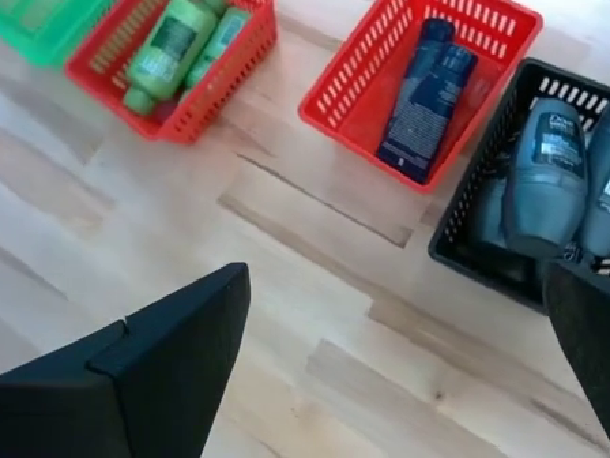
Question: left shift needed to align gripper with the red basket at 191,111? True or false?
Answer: True

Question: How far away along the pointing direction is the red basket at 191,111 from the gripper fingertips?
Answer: 25.4 cm

